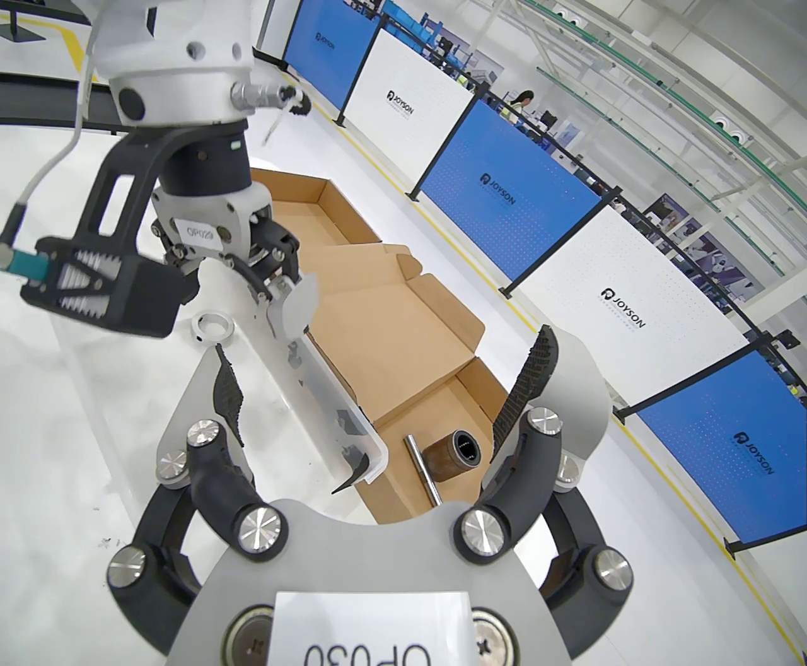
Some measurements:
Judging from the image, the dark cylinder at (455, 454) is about 0.076 metres long.
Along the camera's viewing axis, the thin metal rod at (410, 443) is 0.431 metres out.
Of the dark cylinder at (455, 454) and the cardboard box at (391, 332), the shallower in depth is the dark cylinder.
